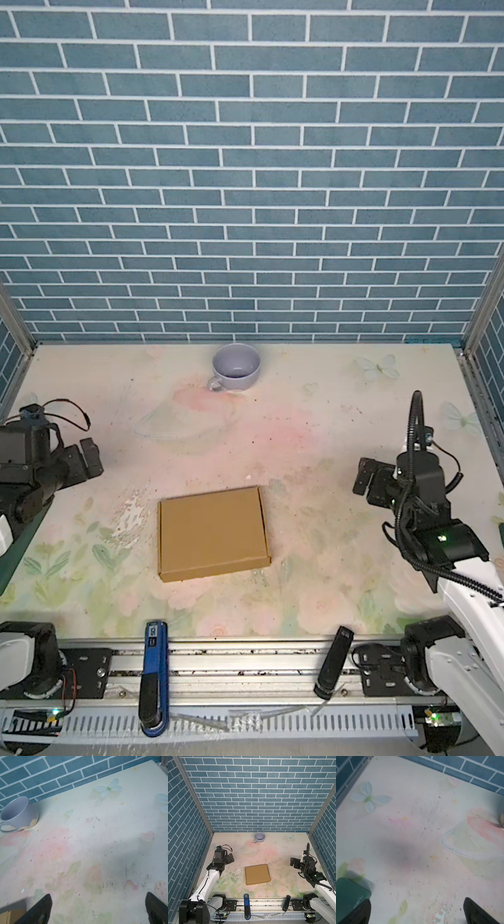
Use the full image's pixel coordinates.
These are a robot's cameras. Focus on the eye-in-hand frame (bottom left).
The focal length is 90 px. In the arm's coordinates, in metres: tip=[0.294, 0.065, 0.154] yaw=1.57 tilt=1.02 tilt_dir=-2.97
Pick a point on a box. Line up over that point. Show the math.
Box: at (14, 916)
Spot straight below the gripper: (113, 901)
Error right in the image: about -0.232 m
Error up in the image: about -0.028 m
Image right, in the arm's axes = (cos(yaw), sin(yaw)) = (cos(1.57), sin(1.57)) = (0.001, 1.000)
Image up, in the arm's axes = (-sin(yaw), cos(yaw)) = (-1.000, 0.001)
Move = error right * image right + error up * image up = -0.232 * (0.001, 1.000) + (-0.028) * (-1.000, 0.001) = (0.028, -0.232) m
Target = tip + move = (0.294, 0.065) + (0.028, -0.232) = (0.322, -0.167) m
Distance to move = sqrt(0.028^2 + (-0.232)^2) = 0.234 m
Lined up to begin with (within 0.02 m)? 0.234 >= 0.02, so no
